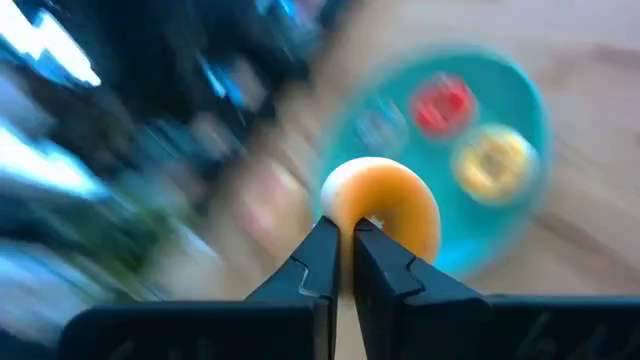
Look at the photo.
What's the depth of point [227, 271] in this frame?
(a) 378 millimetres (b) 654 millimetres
a
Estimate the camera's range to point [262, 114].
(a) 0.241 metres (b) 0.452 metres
b
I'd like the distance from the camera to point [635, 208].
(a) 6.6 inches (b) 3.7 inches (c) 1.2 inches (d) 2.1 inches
a
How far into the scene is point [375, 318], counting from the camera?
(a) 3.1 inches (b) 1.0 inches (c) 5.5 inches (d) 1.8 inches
a
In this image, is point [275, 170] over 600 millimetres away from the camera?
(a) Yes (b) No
b
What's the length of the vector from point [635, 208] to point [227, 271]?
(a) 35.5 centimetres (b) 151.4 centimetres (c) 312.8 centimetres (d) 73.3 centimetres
a
